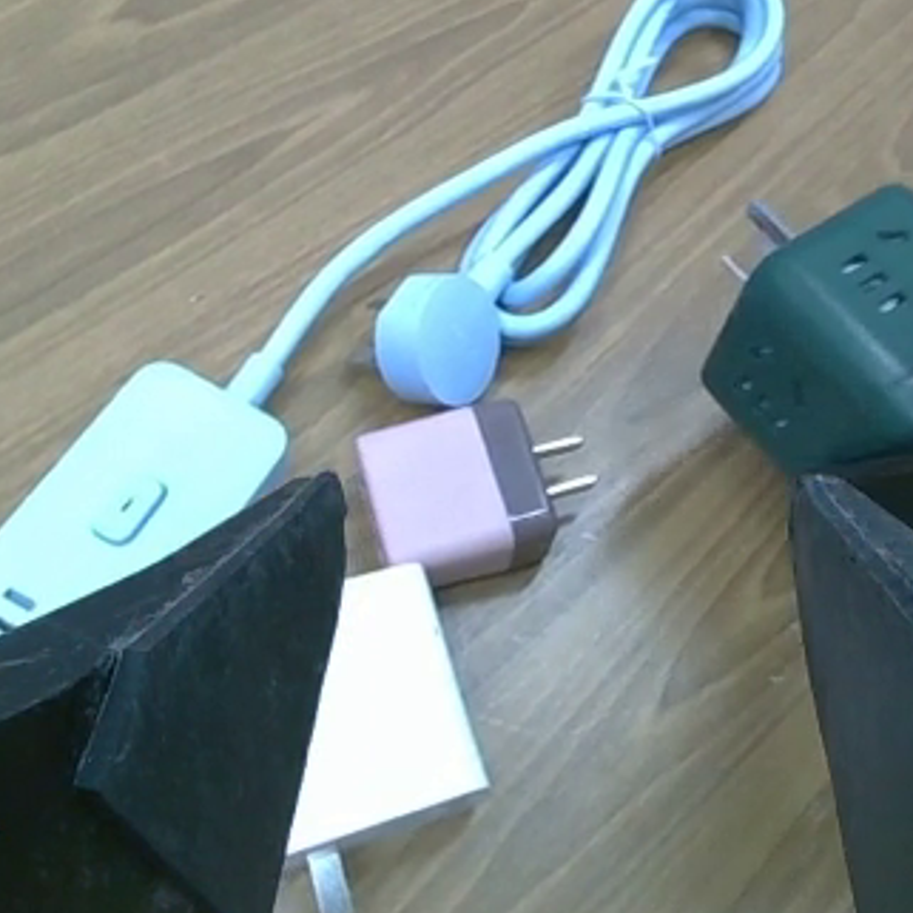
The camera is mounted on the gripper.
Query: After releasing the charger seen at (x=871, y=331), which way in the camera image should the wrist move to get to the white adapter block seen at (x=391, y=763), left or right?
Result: left
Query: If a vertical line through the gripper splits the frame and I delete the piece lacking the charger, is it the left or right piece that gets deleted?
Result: left
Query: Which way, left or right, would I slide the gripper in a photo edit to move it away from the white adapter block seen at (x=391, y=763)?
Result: right
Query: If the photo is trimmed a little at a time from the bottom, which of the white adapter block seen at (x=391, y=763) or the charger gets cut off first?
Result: the white adapter block
